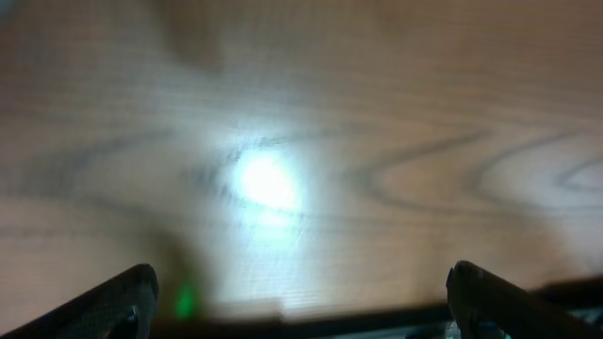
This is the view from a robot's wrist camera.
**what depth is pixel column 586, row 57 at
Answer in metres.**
0.215 m

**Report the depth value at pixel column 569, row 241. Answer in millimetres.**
327 mm

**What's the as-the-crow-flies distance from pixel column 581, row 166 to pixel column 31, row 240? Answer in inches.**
17.3 in

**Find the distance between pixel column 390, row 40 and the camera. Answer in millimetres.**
181 mm

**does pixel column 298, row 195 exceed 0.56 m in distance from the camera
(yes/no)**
No

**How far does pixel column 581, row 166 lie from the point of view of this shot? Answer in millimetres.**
271 mm

